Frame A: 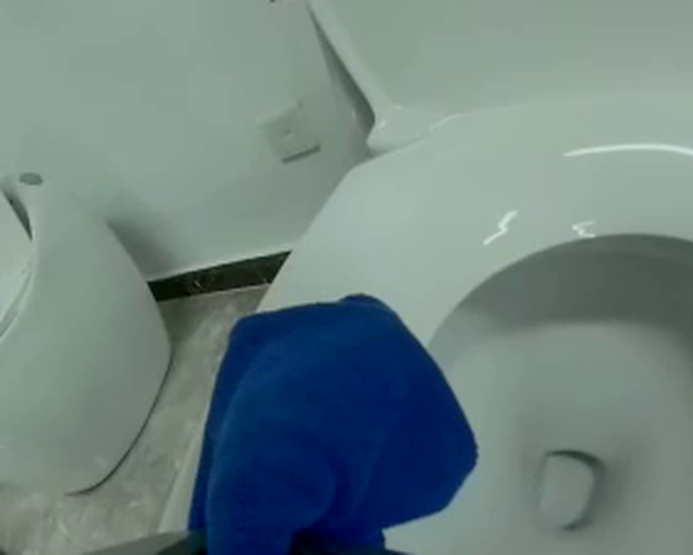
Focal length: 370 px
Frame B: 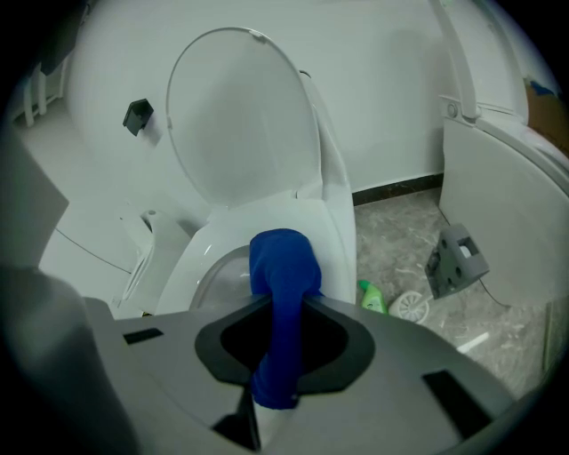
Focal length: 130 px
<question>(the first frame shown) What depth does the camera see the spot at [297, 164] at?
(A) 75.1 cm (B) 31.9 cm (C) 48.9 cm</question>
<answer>A</answer>
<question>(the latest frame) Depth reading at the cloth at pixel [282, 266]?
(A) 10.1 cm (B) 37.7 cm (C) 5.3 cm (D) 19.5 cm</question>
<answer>A</answer>
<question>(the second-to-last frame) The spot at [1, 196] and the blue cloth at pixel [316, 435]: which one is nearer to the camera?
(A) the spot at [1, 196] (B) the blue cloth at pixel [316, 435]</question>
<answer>B</answer>
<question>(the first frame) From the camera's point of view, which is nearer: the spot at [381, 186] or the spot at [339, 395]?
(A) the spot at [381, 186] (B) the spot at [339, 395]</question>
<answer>B</answer>
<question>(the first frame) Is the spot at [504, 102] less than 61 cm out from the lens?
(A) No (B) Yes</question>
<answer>B</answer>
